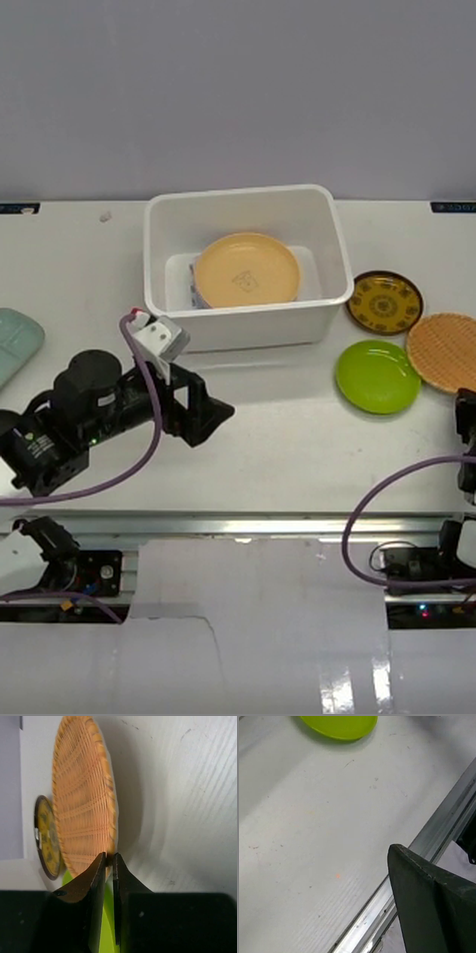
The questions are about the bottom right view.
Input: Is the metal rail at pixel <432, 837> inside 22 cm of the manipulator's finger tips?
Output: nope
